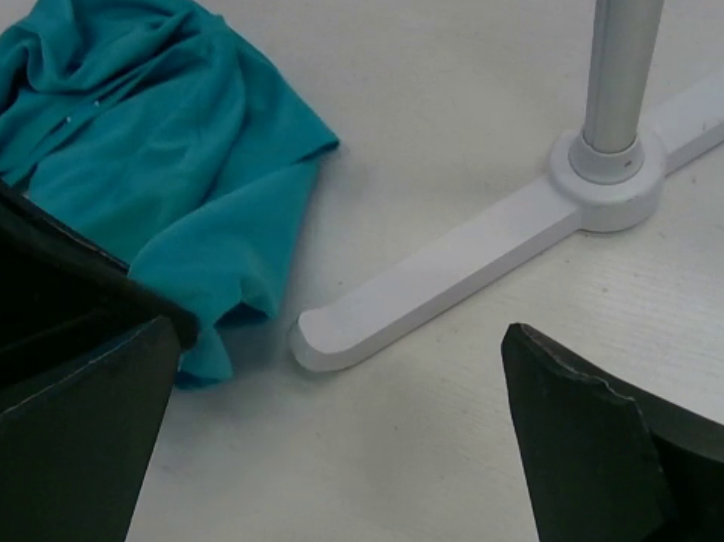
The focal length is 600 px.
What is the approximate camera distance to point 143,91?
15.35 inches

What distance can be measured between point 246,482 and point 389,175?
0.190 metres

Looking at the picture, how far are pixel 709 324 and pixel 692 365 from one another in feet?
0.074

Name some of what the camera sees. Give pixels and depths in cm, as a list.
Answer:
- t-shirt (167, 157): 35.4 cm

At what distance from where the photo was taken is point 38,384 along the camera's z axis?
3.91 inches

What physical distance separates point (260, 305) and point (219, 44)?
19.0 centimetres

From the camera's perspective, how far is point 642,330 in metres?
0.290

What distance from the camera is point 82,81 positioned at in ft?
1.306

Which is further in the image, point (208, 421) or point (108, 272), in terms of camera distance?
point (208, 421)

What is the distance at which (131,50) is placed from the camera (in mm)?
396

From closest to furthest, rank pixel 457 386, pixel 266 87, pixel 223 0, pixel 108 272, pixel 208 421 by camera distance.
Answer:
pixel 108 272, pixel 457 386, pixel 208 421, pixel 266 87, pixel 223 0

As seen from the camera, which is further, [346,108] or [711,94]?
[346,108]

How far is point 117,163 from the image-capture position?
1.197 ft

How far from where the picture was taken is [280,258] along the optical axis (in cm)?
31.3

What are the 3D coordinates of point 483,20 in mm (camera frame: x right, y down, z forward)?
(80, -165, 391)

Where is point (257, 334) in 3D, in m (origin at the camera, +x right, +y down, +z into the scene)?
(-0.058, 0.036, 0.333)

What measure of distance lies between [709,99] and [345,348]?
0.232 metres

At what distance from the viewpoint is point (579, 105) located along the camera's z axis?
0.349 m
